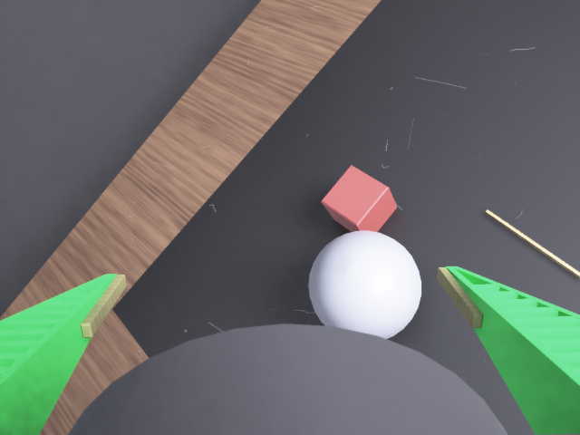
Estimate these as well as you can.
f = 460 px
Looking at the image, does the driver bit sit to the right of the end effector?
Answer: yes
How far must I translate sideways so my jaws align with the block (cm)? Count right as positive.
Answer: 5.2
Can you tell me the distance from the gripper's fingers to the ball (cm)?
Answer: 11.9
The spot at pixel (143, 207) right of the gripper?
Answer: no
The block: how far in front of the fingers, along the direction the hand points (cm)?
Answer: 16.5
